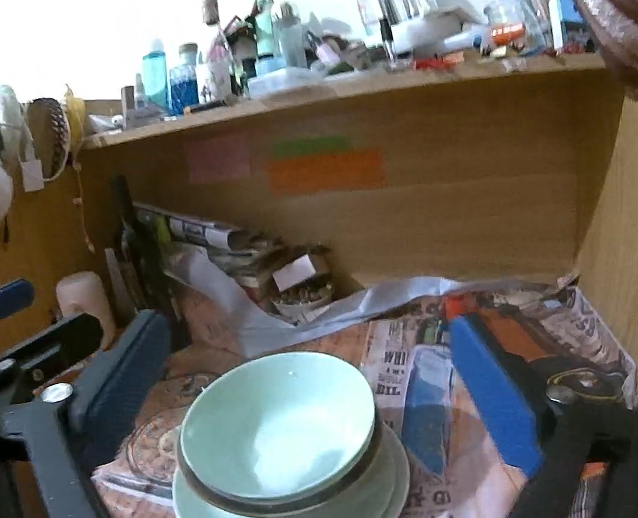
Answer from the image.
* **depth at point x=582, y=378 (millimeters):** 333
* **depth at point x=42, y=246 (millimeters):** 458
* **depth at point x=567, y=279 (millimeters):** 492
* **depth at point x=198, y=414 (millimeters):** 272
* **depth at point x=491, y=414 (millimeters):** 86
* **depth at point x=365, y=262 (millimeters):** 627
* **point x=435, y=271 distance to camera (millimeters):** 591
